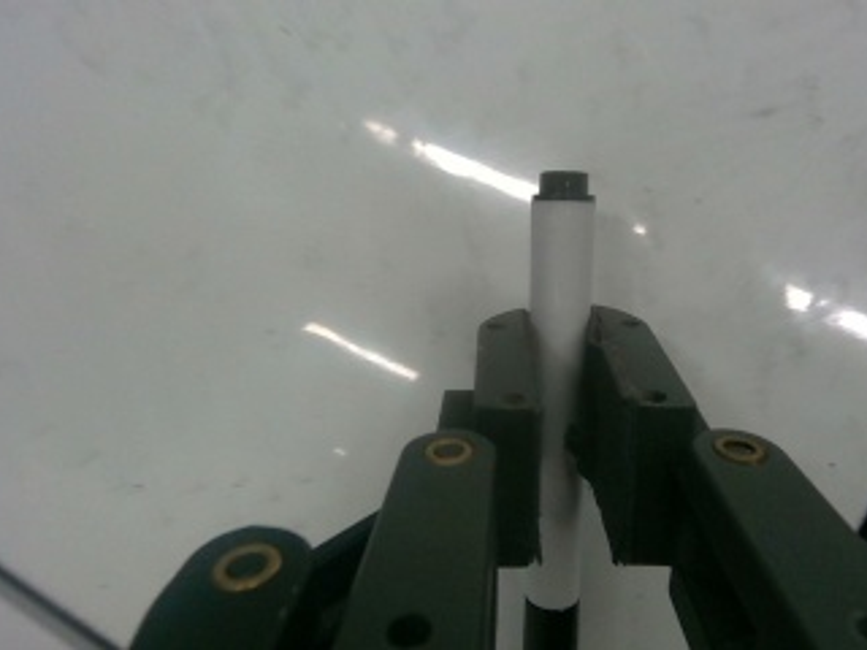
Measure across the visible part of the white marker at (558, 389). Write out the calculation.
Physical span ~ 7.1 cm
Edges: (552, 610), (564, 172)
Span in the image = sqrt((564 - 552)**2 + (610 - 172)**2) = 438 px
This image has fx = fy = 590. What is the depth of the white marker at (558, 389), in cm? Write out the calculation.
Distance from the camera = focal length * physical span / span in the image = 590 * 7.1 / 438 = 9.6 cm
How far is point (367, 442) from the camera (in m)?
0.130
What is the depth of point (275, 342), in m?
0.135
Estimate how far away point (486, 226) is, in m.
0.123
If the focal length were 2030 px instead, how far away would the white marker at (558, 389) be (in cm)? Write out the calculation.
Distance from the camera = focal length * physical span / span in the image = 2030 * 7.1 / 438 = 32.9 cm
